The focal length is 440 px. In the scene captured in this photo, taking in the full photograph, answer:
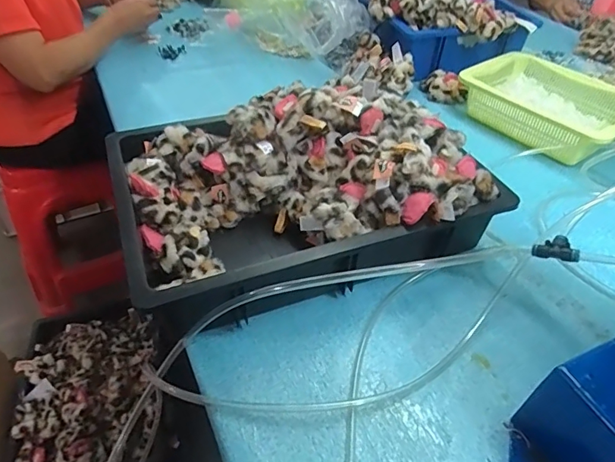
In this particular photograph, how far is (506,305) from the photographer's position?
1.749 feet

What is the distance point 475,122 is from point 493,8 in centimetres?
25.7

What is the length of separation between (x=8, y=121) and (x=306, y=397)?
3.217 feet

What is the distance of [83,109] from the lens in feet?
3.467

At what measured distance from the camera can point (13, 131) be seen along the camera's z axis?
1.018m

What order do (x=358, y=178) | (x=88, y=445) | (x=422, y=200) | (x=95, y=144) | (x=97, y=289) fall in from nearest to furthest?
1. (x=422, y=200)
2. (x=358, y=178)
3. (x=88, y=445)
4. (x=95, y=144)
5. (x=97, y=289)

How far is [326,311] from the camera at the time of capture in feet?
1.699

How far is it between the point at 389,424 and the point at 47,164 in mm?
1142

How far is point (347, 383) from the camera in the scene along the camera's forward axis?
45.3 cm

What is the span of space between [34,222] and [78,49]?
487 millimetres

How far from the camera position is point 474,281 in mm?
562

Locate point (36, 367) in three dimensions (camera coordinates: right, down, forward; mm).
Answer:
(-618, 311, 1015)

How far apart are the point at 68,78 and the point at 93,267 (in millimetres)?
543

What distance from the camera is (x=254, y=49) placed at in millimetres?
1077

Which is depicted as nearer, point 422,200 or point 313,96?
point 422,200

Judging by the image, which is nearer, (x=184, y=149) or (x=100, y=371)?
(x=184, y=149)

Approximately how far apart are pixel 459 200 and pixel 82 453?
2.857 feet

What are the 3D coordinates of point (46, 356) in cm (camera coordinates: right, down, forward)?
(-60.4, 28.9, 102.7)

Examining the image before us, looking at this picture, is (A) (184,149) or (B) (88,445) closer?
(A) (184,149)

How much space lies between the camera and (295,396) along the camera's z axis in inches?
17.34

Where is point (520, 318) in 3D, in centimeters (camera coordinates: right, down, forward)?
(24.9, 10.3, 52.1)

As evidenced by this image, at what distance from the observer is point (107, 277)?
128.9 cm

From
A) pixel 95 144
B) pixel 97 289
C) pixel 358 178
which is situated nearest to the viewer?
pixel 358 178
